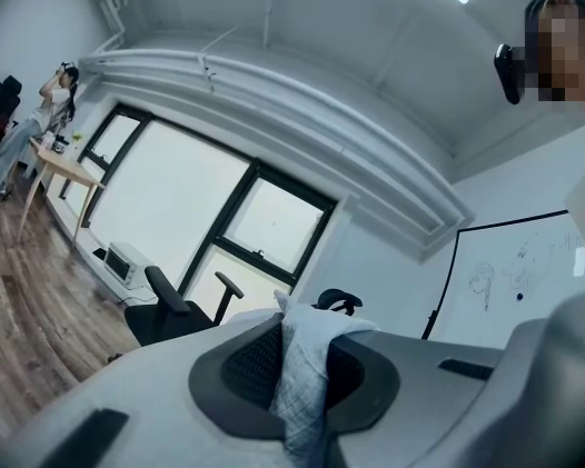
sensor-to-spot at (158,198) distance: 145 cm
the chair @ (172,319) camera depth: 72 cm
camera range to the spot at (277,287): 155 cm
